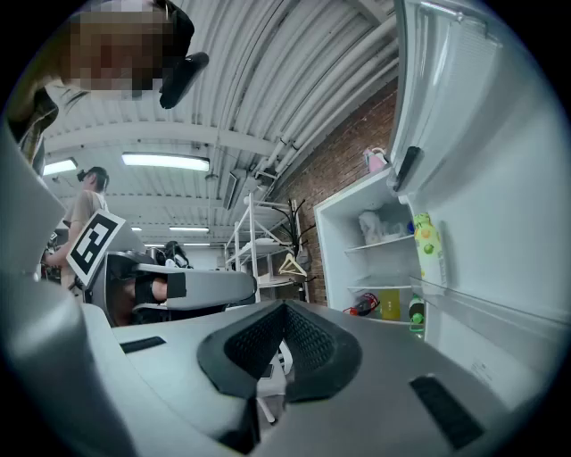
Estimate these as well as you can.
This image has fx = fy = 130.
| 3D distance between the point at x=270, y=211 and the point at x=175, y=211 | 3.07 meters. |
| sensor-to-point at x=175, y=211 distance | 2.96 meters. |
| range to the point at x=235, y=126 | 1.43 meters. |
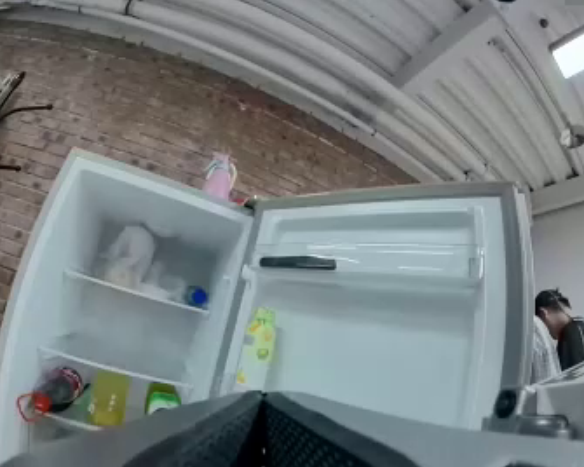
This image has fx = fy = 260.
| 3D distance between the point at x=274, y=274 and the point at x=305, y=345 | 0.13 meters. |
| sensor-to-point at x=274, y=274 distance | 0.44 meters. |
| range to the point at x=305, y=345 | 0.39 meters. |
